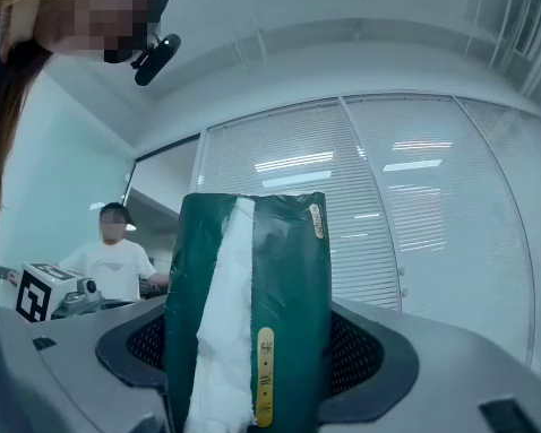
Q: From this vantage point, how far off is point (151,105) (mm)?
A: approximately 1783 millimeters
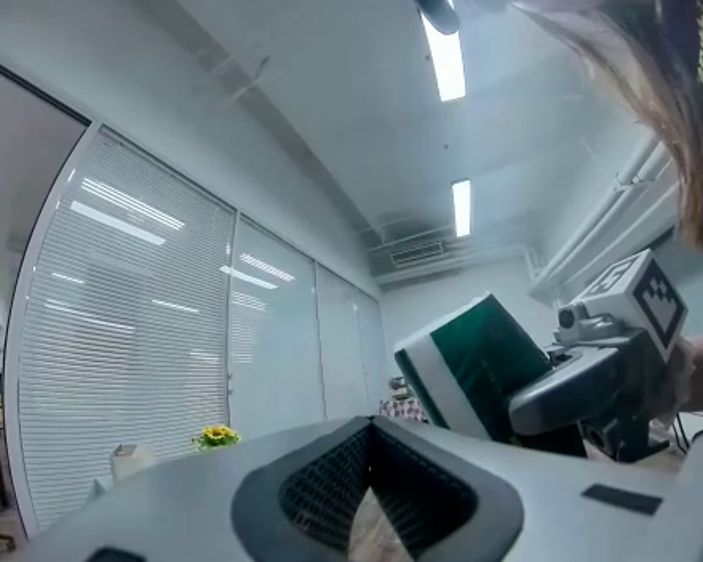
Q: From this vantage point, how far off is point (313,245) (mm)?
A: approximately 2793 millimeters
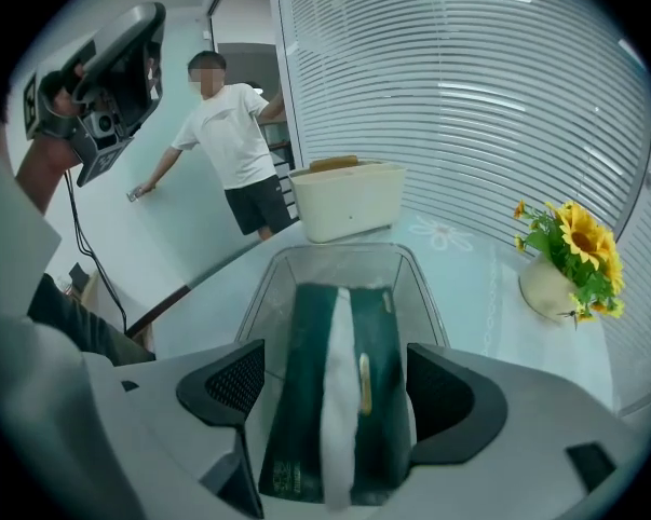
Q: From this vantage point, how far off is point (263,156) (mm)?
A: approximately 944 millimeters
